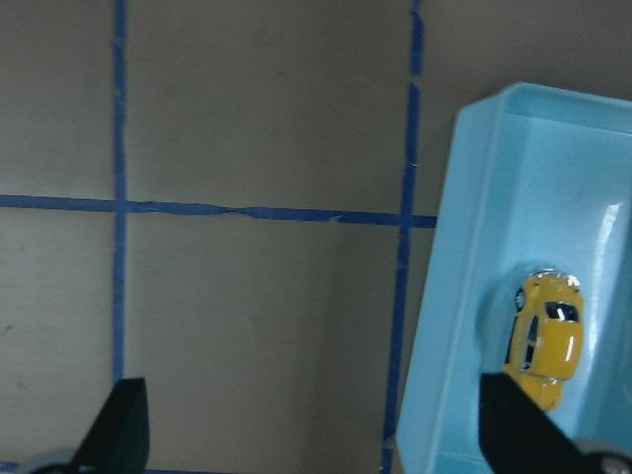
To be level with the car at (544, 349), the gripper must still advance 0.260 meters.
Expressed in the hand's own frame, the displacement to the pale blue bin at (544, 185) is 0.214 meters to the right, 0.031 meters up and 0.296 meters forward.
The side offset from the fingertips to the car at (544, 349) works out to 0.204 meters to the right.
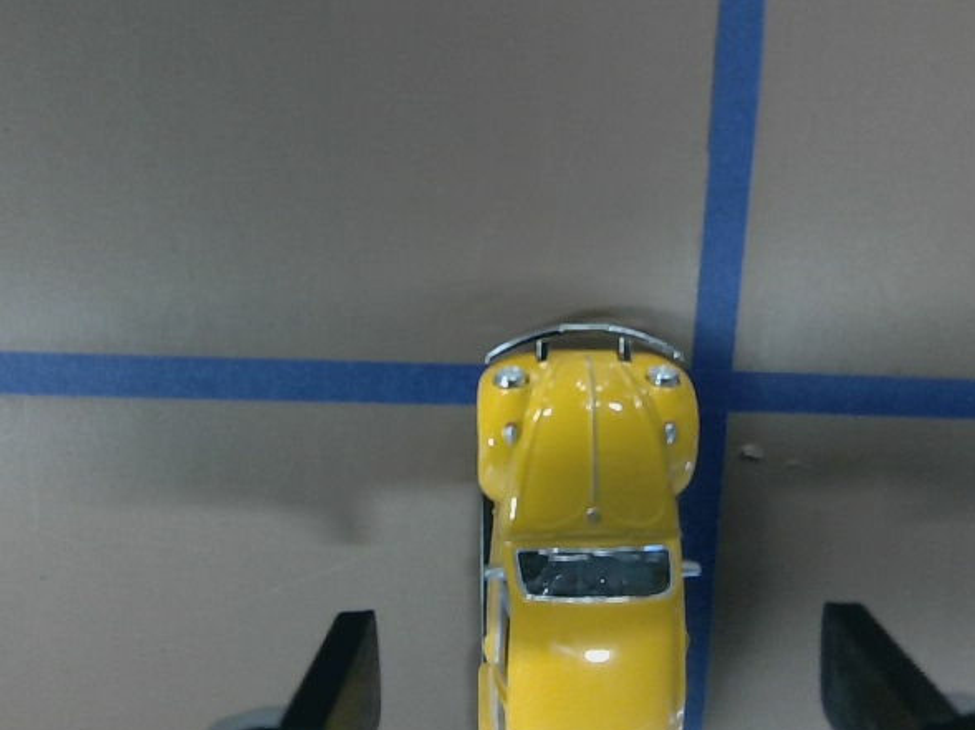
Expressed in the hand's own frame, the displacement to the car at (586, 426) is 0.002 meters to the left, 0.044 meters up and 0.001 meters forward.
